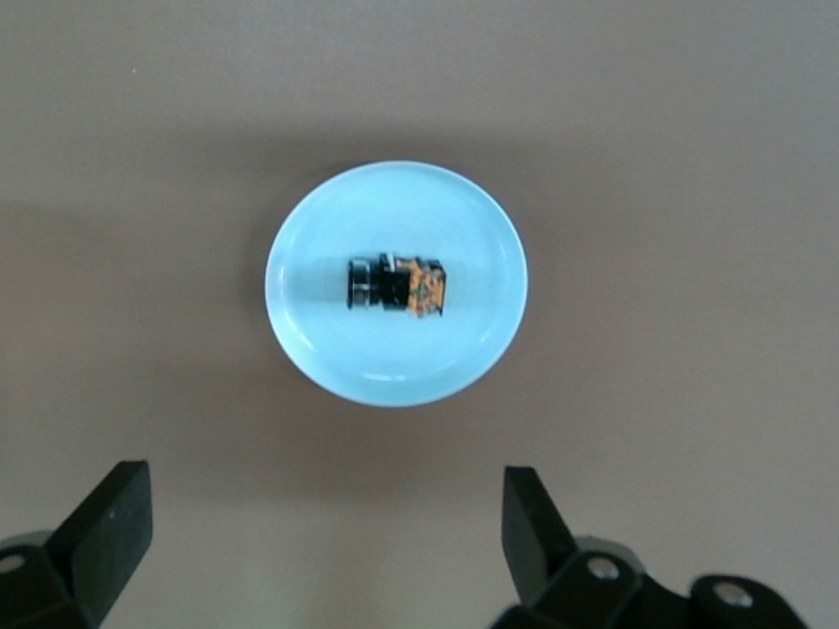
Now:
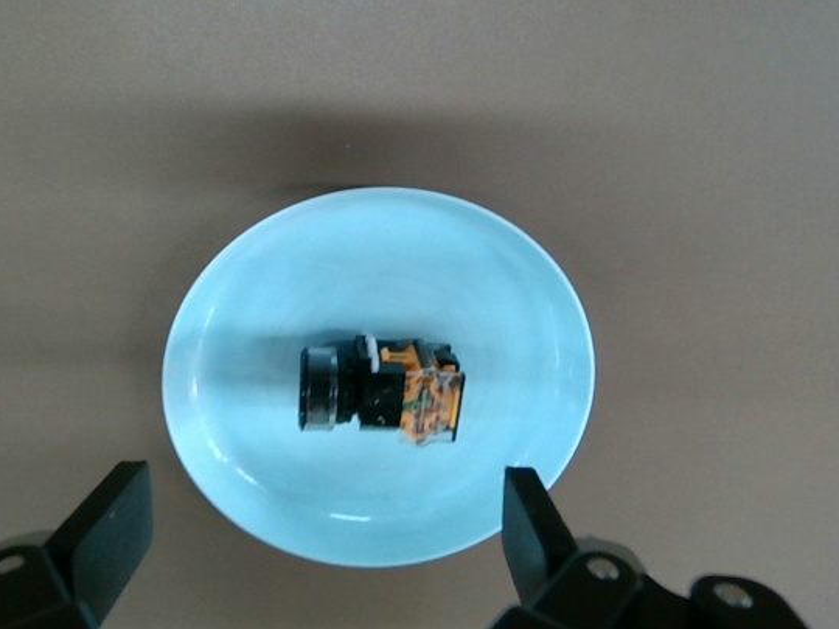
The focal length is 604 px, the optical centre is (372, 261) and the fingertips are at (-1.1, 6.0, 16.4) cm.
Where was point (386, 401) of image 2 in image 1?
[399, 289]
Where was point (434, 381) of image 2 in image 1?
[427, 276]
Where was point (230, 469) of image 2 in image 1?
[303, 342]
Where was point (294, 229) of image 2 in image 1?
[343, 187]
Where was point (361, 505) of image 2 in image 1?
[384, 367]
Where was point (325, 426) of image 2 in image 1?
[363, 306]
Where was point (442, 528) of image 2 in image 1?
[435, 383]
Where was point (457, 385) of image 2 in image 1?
[441, 280]
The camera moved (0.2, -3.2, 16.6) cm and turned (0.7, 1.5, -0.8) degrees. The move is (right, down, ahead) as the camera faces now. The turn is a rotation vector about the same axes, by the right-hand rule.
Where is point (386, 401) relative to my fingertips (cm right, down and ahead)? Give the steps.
In image 1: (399, 289)
Lens distortion: small
With the camera's turn undone = (399, 289) rotated by (-0.7, -1.5, 0.8) degrees = (383, 297)
Disparity in y = 297 - 401 = -104 px
Pixels from centre = 297 - 261 = 36 px
Depth = (focal length * move down - pixels from centre * move ahead) / disparity = (604 * (-3.2) - 36 * 16.6) / (-104) = (-1932.8 - 597.6) / (-104) = -2530.4 / (-104) = 24.3 cm
Right of the camera = (x - centre x) * depth / focal length = (386 - 372) * 24.3 / 604 = 0.6 cm
Down from the camera = (y - centre y) * depth / focal length = (401 - 261) * 24.3 / 604 = 5.6 cm
From the fingertips = (right, down, depth) - fingertips = (0.6, 5.6, 24.3) - (-1.1, 6.0, 16.4) = (1.7, -0.4, 7.9) cm
Would the fingertips close on that exact spot? no
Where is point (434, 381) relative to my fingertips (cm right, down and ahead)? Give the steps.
In image 1: (427, 276)
Lens distortion: small
With the camera's turn undone = (427, 276) rotated by (-0.7, -1.5, 0.8) degrees = (411, 284)
Disparity in y = 284 - 381 = -97 px
Pixels from centre = 284 - 261 = 23 px
Depth = (focal length * move down - pixels from centre * move ahead) / disparity = (604 * (-3.2) - 23 * 16.6) / (-97) = (-1932.8 - 381.8) / (-97) = -2314.6 / (-97) = 23.9 cm
Right of the camera = (x - centre x) * depth / focal length = (434 - 372) * 23.9 / 604 = 2.5 cm
Down from the camera = (y - centre y) * depth / focal length = (381 - 261) * 23.9 / 604 = 4.7 cm
From the fingertips = (right, down, depth) - fingertips = (2.5, 4.7, 23.9) - (-1.1, 6.0, 16.4) = (3.6, -1.3, 7.5) cm
Would the fingertips close on that exact spot? no
